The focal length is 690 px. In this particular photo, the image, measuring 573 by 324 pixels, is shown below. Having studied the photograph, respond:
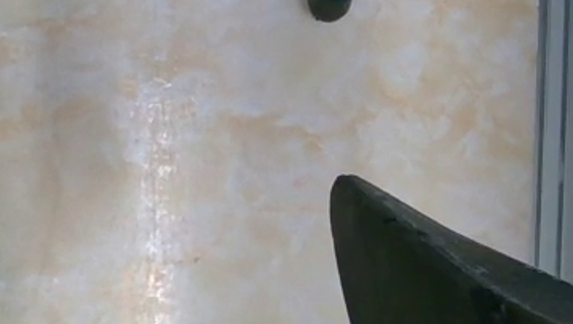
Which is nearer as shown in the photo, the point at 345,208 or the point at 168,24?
the point at 345,208

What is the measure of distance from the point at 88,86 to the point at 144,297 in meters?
0.102

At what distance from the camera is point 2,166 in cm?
29.4

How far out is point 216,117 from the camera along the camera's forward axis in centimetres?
32.6

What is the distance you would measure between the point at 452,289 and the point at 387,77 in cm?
26.3

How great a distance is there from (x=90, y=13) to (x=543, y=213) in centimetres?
25.6

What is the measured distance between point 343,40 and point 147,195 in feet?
0.398

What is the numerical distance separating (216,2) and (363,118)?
0.093 metres

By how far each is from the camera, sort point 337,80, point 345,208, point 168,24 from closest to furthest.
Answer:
point 345,208 < point 168,24 < point 337,80

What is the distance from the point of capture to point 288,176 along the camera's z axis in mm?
341

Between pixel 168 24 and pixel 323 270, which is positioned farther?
pixel 323 270

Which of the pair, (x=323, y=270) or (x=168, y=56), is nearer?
(x=168, y=56)

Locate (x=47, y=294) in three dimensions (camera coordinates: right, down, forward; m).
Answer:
(-0.109, 0.061, 0.307)

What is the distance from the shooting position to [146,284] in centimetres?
32.2

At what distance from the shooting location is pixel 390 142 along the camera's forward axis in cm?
35.8

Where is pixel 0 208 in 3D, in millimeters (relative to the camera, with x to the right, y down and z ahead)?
(-128, 21, 295)

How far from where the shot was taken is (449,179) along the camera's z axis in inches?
14.63

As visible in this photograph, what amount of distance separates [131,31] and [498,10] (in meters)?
0.190

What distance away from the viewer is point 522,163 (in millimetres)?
386

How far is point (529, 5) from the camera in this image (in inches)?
14.89

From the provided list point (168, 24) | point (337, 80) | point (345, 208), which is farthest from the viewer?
point (337, 80)

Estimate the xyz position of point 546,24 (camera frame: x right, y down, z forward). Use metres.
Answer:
(0.132, -0.073, 0.384)

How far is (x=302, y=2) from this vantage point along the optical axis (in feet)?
1.100
